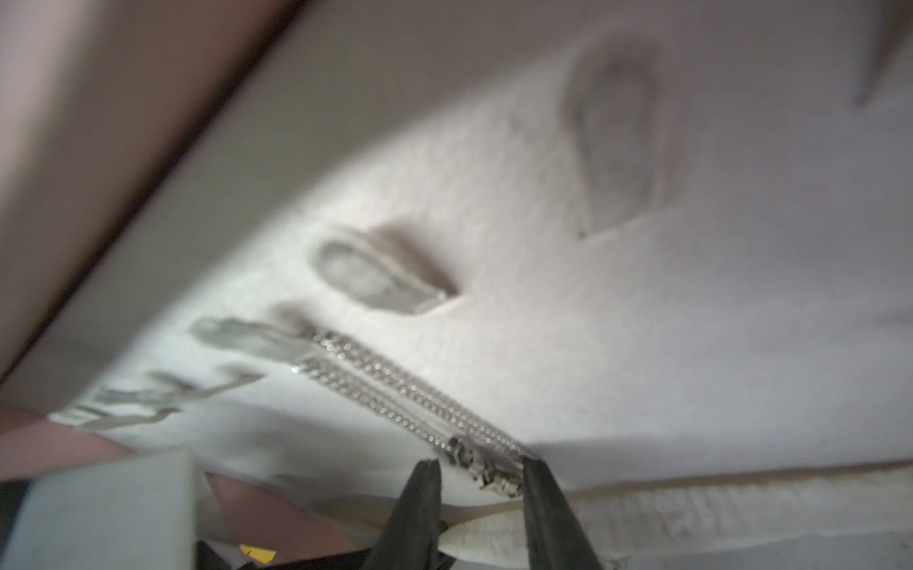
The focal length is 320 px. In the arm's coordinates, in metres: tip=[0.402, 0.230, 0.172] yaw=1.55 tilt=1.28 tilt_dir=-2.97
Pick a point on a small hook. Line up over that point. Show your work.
Small hook: pixel (242, 337)
Spot straight below the gripper: (479, 473)
Error right in the image ~ -0.017 m
Error up in the image ~ 0.011 m
Image right, in the arm's axes = (cos(yaw), sin(yaw)) = (cos(1.55), sin(1.55)) = (0.021, 1.000)
Image up, in the arm's axes = (-sin(yaw), cos(yaw)) = (-1.000, 0.021)
Move = error right * image right + error up * image up = -0.017 * (0.021, 1.000) + 0.011 * (-1.000, 0.021) = (-0.011, -0.017) m
Target = tip + move = (0.402, 0.230) + (-0.011, -0.017) = (0.391, 0.213) m
Length of the move = sqrt((-0.011)**2 + (-0.017)**2) = 0.02025 m
Already lined up (within 0.02 m)? 0.02025 >= 0.02, so no
